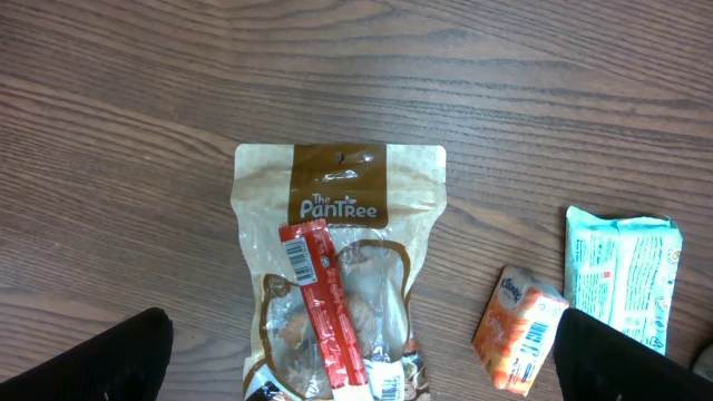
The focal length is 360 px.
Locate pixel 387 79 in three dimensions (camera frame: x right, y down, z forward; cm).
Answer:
(2.1, -8.9, 26.4)

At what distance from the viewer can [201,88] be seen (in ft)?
0.868

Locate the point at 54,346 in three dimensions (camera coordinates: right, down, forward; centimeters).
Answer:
(-25.1, 12.1, 29.6)

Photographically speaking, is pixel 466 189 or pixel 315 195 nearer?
pixel 315 195

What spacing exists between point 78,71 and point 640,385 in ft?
1.139

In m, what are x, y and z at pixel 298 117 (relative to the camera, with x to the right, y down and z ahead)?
(-0.044, -0.062, 0.268)

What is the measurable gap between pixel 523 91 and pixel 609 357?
23.6 centimetres

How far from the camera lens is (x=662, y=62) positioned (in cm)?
26.3

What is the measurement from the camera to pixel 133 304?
0.290 m

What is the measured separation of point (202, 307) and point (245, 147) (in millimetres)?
135

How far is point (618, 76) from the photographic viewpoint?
26.4 cm

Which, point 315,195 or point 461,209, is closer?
point 315,195

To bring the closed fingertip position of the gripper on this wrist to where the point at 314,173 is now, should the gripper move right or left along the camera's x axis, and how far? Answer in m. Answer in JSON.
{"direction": "left", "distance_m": 0.030}

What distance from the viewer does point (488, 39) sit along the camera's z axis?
0.854 ft

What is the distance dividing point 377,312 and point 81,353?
0.713 ft

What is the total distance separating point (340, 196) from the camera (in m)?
0.257

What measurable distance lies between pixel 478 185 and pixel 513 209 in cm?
3.4

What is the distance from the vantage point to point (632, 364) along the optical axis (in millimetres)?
67

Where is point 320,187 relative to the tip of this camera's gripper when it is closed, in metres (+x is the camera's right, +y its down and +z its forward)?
(-0.026, -0.043, 0.164)

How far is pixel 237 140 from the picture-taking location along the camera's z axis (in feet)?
0.887

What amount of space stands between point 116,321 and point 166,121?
0.553 feet

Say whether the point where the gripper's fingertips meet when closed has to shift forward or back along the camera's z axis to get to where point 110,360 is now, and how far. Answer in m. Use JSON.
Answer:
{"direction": "back", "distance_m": 0.029}

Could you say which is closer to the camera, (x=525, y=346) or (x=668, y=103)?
(x=525, y=346)

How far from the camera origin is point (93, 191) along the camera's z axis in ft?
0.905

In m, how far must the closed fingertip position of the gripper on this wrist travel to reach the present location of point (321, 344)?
0.179
